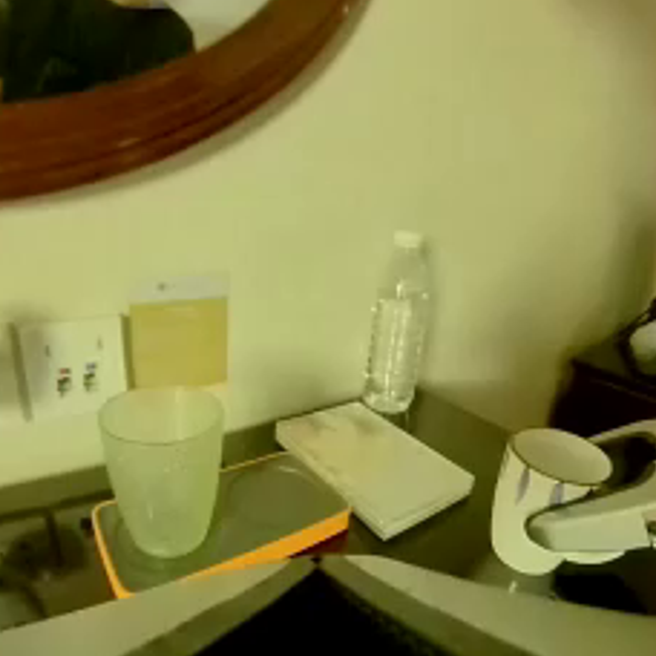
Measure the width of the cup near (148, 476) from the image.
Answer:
Somewhere near 64mm.
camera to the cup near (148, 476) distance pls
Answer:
About 237mm.
